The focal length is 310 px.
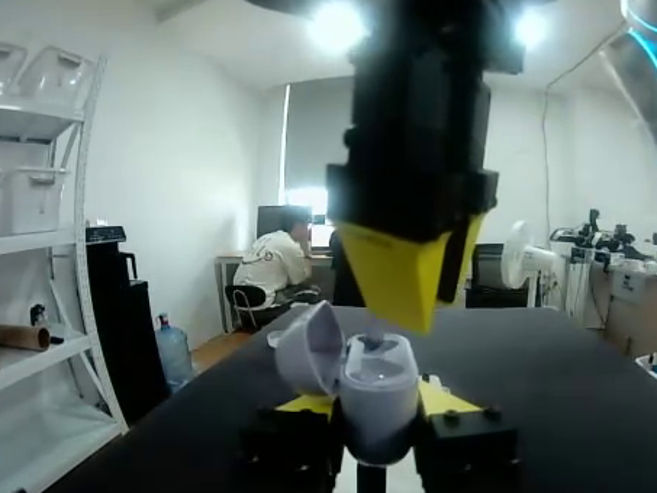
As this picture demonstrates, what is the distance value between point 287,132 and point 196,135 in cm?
104.0

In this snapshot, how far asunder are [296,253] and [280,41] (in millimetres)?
1792

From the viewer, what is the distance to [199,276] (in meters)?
2.34

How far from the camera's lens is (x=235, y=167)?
2.75 metres

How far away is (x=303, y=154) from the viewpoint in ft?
9.71

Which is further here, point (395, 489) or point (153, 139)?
point (153, 139)

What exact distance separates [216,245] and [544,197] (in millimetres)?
3039

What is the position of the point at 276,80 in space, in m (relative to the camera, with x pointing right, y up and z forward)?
(-0.606, 1.740, 2.852)

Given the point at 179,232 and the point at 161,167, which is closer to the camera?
the point at 161,167

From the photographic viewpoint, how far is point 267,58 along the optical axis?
2.40 metres

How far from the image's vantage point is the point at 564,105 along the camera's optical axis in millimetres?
2158

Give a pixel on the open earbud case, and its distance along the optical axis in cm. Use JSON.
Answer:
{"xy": [379, 380], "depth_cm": 7.8}

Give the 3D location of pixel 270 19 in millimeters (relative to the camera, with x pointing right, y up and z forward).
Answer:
(-518, 1718, 1824)

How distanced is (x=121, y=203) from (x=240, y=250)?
1341 mm

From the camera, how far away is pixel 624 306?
3.624 ft

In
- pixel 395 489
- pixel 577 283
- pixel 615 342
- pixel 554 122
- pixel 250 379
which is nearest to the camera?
pixel 395 489

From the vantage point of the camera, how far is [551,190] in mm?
2301

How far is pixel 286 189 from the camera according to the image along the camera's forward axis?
119.65 inches
